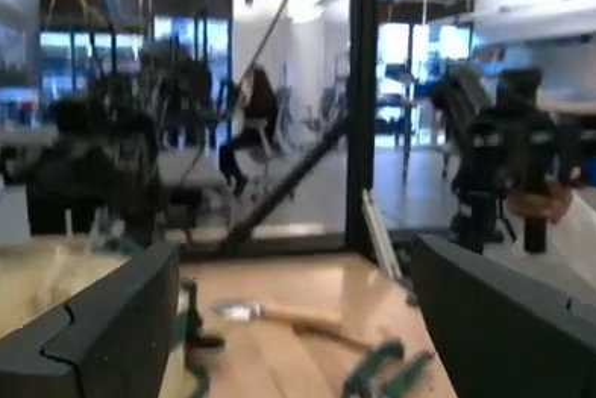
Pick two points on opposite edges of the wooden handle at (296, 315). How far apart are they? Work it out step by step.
Actual size ≈ 9.1 cm
Edge pixels: (262, 311), (340, 322)
Apparent size = √((340 - 262)² + (322 - 311)²) = 79 px
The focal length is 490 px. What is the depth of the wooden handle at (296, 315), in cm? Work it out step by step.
Depth = focal length × actual size / apparent size = 490 × 9.1 / 79 = 56.4 cm
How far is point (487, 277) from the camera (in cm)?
8.2
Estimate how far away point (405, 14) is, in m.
4.543
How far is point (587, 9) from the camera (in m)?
4.235
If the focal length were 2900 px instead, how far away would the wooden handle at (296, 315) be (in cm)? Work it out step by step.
Depth = focal length × actual size / apparent size = 2900 × 9.1 / 79 = 334.1 cm
